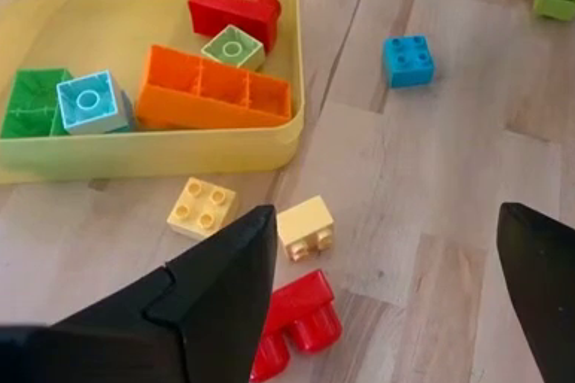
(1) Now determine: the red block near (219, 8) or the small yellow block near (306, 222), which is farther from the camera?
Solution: The red block.
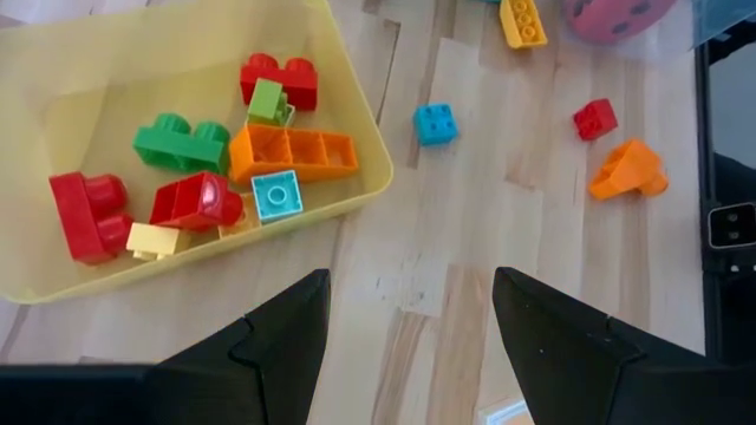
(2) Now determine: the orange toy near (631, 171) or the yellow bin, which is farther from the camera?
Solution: The orange toy.
